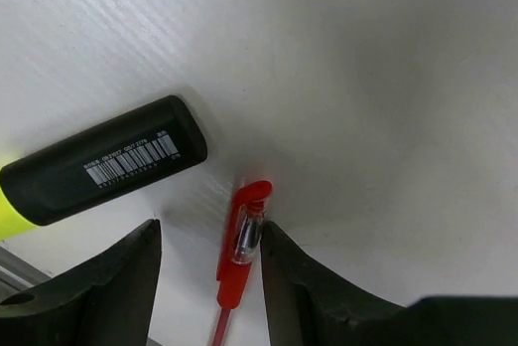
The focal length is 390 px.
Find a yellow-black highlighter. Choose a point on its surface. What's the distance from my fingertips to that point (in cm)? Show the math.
Where the fingertips would meet: pixel (209, 229), depth ≈ 14.9 cm
Yellow-black highlighter: pixel (87, 182), depth ≈ 13.1 cm
Ahead = object depth - fingertip depth = 13.1 - 14.9 = -1.8 cm
Right of the fingertips ≈ -4.0 cm
Down from the fingertips ≈ -1.8 cm
Straight-line distance = √(ahead² + right² + down²) = √((-1.8)² + (-4.0)² + (-1.8)²) = 4.7 cm
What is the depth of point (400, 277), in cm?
15.3
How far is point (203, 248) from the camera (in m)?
0.161
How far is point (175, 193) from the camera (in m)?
0.146
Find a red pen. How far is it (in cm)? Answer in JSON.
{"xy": [239, 241], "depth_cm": 14.8}
